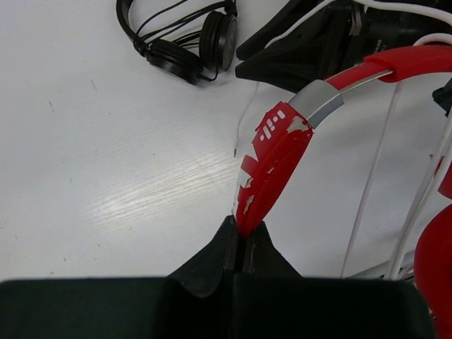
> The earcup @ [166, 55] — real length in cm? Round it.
Roughly 6 cm.
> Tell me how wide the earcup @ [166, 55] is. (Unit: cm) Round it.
Around 3 cm across.
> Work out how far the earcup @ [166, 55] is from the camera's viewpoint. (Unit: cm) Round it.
Roughly 37 cm.
